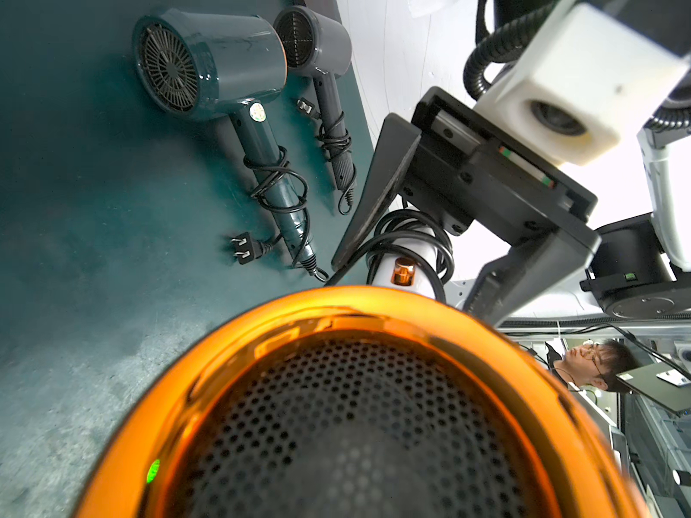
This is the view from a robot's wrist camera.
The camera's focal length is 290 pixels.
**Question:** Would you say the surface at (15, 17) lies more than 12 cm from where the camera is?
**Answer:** yes

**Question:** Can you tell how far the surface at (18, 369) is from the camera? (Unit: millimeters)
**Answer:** 162

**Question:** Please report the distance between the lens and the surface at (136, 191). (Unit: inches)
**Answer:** 8.7

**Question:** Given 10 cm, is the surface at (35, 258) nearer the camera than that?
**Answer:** no

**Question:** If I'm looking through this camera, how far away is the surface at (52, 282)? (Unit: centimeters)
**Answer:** 17.7

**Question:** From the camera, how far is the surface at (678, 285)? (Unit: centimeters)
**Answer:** 27.8

